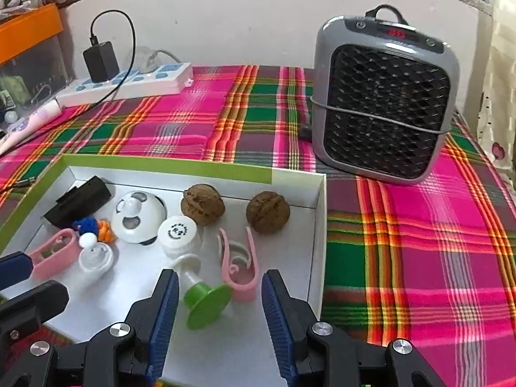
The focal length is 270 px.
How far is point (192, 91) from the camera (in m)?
0.37
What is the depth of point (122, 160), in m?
0.21
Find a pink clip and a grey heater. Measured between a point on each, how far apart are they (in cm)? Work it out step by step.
Pink clip: at (245, 292), depth ~ 14.8 cm
Grey heater: at (386, 81), depth ~ 14.7 cm
Offset in the image plane ~ 16.7 cm
Depth offset = 14.8 - 14.7 = 0.1 cm
Total distance = sqrt(offset in the image plane**2 + depth offset**2) = sqrt(16.7**2 + 0.1**2) = 16.7 cm
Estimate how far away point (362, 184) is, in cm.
20.9
